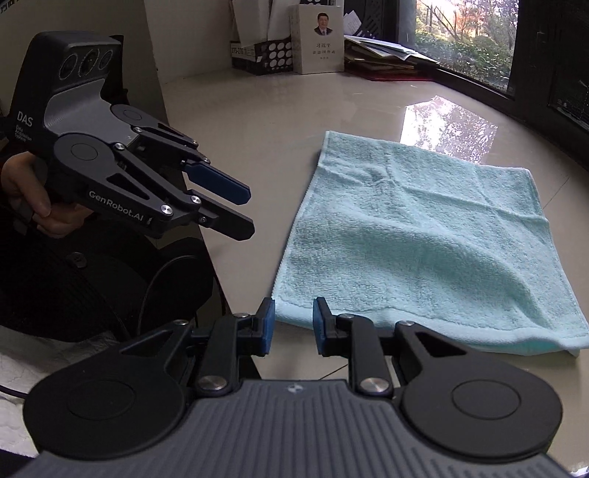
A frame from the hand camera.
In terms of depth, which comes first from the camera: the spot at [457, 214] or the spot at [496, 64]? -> the spot at [457, 214]
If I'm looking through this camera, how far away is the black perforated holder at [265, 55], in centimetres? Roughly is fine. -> approximately 70 centimeters
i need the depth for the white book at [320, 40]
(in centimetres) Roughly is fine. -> approximately 67 centimeters
